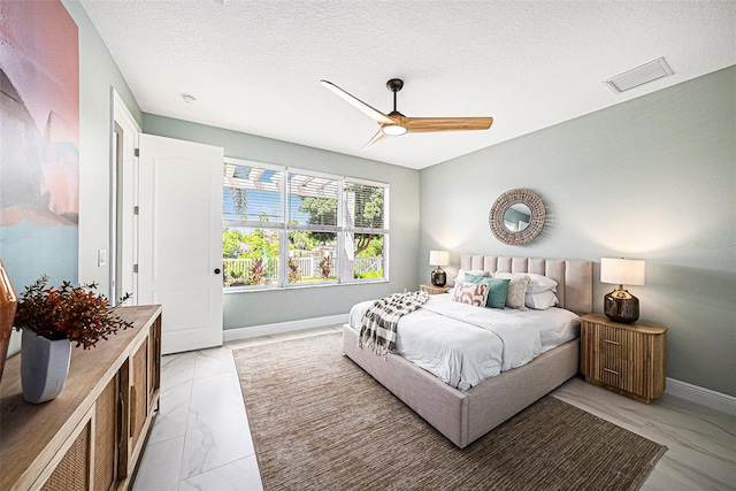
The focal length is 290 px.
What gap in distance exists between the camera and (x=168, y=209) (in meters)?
3.18

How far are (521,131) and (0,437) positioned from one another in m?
4.51

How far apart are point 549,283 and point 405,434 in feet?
7.52

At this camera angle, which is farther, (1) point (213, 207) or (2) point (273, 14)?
(1) point (213, 207)

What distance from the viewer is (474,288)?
3129 mm

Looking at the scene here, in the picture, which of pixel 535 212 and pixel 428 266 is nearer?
pixel 535 212

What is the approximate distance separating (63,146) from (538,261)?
4.25 meters

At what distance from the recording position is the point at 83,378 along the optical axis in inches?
39.0

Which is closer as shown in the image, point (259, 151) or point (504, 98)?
point (504, 98)

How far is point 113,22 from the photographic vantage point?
6.35ft

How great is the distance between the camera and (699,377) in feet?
7.95

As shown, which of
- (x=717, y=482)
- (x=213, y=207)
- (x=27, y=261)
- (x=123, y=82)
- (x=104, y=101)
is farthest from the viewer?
(x=213, y=207)

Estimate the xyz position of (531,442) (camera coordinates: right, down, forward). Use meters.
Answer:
(1.09, 1.31, 1.92)

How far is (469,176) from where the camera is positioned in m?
4.49

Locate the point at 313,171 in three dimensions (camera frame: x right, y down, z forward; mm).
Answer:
(-827, -1115, 4344)

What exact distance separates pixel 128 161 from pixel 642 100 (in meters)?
5.09

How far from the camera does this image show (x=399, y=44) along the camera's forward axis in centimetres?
211

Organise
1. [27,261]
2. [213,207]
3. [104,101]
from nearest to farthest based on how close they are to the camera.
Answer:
1. [27,261]
2. [104,101]
3. [213,207]

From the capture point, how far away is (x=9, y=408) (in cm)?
81

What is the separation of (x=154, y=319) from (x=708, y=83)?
464 cm

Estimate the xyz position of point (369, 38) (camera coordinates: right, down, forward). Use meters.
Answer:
(0.01, -1.48, 2.06)

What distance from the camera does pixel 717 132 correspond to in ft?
7.75

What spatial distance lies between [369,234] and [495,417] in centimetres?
343
